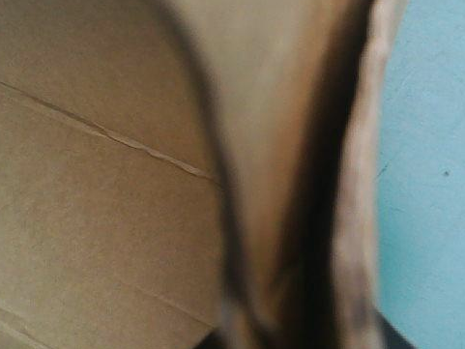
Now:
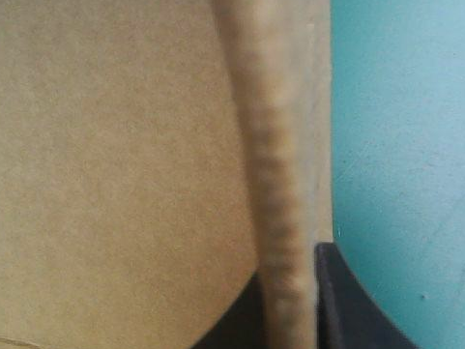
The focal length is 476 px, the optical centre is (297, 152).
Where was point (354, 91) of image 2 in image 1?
out of view
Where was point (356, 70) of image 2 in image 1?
out of view
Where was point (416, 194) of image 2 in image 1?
[459, 55]
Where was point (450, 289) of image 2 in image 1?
out of view
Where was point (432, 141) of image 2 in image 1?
out of view
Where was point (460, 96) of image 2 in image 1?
out of view
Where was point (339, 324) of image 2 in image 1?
on the gripper
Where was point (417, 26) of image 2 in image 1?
out of view
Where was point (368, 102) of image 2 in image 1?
out of view
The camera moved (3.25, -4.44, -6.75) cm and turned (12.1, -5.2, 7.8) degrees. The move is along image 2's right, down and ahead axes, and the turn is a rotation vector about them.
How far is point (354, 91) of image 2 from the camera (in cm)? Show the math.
Match in image 1: out of view, so can't triangulate
Estimated depth ~ 39.6 cm
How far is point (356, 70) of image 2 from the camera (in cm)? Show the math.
Match in image 1: out of view, so can't triangulate
Estimated depth ~ 40.0 cm
